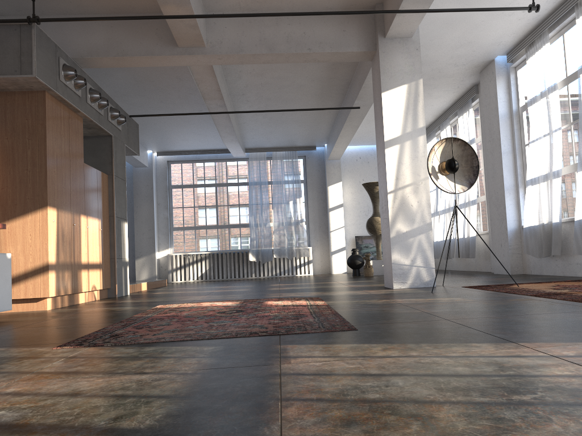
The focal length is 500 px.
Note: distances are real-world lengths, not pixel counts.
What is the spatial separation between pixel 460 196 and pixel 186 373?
34.7ft

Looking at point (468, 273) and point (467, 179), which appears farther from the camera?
point (468, 273)

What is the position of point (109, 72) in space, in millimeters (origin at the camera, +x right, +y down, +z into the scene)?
(-3616, -2791, 8958)

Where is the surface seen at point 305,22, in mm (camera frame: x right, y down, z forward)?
(-101, -2916, 7096)

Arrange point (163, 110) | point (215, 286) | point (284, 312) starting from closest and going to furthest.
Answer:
point (284, 312) < point (215, 286) < point (163, 110)

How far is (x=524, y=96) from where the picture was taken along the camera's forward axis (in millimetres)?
8937

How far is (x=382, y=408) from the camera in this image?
1.45 m

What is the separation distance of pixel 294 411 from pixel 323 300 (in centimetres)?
405

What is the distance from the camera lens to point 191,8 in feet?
19.4

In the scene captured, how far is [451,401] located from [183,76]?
8966 mm

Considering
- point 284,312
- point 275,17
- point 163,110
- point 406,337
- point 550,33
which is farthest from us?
point 163,110

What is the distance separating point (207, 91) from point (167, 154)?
6.97 metres

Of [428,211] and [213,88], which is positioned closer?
[428,211]

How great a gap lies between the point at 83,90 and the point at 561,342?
7082mm

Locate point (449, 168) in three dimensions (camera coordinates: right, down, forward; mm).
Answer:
(1724, -765, 6342)

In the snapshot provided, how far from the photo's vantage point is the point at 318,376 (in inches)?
74.6

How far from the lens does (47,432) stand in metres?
1.39

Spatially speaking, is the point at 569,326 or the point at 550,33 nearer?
the point at 569,326

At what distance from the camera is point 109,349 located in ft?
9.13

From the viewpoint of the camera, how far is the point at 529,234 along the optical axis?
331 inches

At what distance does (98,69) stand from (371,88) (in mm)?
4817

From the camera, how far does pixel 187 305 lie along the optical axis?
5379 mm

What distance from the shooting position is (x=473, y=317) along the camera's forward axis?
3.39 m
